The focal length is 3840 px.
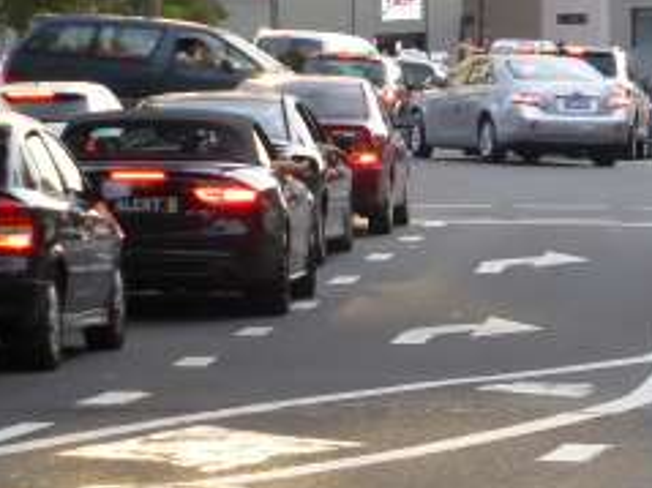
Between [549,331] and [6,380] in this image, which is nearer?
[6,380]

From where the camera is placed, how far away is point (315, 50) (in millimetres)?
59792

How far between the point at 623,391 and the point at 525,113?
3091cm

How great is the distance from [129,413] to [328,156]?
12592 mm

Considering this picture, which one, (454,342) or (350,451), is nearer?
(350,451)

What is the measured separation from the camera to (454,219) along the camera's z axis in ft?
127

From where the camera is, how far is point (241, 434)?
58.6 ft

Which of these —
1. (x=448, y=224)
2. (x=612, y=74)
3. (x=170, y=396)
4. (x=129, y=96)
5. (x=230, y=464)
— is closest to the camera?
(x=230, y=464)

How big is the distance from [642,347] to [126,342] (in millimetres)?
3213

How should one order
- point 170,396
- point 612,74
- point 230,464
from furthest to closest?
point 612,74, point 170,396, point 230,464

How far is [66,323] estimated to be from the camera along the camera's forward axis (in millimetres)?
22039

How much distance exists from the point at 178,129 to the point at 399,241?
8.92m

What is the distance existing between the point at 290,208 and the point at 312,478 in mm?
11107

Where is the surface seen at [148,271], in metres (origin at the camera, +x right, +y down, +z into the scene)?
(-1.18, 0.18, 25.65)

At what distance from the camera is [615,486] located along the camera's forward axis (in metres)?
15.6

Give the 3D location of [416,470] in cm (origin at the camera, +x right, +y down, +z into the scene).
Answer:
(38, 96, 1621)

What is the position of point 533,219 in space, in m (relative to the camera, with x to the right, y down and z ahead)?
(2.10, -0.25, 38.86)

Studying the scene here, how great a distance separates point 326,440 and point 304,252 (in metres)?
10.3

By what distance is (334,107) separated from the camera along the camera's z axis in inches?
1440

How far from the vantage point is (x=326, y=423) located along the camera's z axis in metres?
18.4

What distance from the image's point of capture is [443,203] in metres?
42.1

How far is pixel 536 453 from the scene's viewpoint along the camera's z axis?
17005 millimetres
